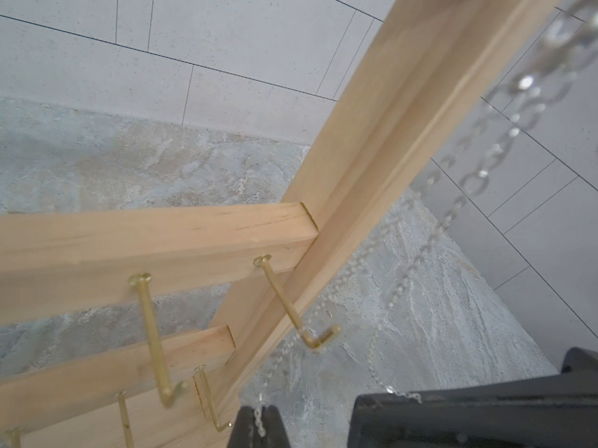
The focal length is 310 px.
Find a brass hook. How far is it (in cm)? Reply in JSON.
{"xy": [141, 279], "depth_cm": 8.3}
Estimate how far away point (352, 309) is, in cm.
34.7
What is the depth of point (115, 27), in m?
0.379
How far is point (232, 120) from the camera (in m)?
0.501
